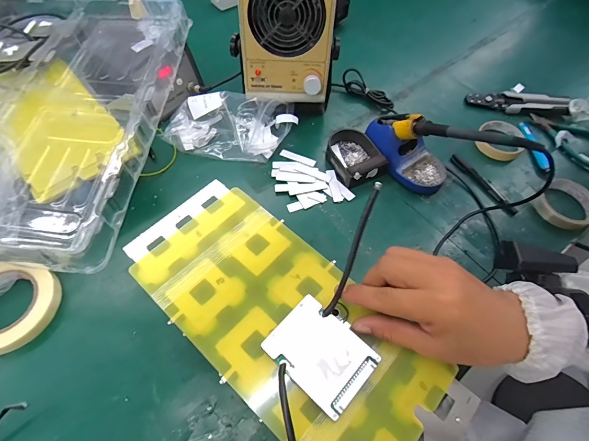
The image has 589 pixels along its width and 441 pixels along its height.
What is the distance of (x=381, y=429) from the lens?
0.840 ft

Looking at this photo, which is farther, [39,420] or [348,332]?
[39,420]

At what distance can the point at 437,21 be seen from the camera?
2.741ft

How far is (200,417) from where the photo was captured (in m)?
0.376

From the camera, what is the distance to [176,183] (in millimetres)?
545

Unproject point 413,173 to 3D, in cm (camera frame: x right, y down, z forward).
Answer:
(19.9, -7.8, 56.1)

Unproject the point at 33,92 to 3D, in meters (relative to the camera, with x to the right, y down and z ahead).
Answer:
(-0.371, -0.181, 0.475)

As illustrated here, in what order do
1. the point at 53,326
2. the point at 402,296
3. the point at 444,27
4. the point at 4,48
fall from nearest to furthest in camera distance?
the point at 402,296 → the point at 53,326 → the point at 4,48 → the point at 444,27

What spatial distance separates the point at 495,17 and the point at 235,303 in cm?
95.9

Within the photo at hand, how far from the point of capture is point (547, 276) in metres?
0.320

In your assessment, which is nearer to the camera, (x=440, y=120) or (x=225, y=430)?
(x=225, y=430)

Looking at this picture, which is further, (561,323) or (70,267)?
(70,267)

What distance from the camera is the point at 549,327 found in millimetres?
265

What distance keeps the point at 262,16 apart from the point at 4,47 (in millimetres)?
418

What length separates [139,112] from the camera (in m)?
0.443

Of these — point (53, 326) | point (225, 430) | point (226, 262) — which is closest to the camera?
point (226, 262)

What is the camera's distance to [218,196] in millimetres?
367

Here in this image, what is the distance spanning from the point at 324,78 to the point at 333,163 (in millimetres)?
142

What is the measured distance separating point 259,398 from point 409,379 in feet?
0.405

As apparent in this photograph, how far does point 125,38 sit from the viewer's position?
0.568m

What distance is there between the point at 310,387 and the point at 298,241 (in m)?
0.134

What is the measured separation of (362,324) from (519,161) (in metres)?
0.493

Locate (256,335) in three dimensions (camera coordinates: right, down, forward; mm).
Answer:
(-33, 100, 291)
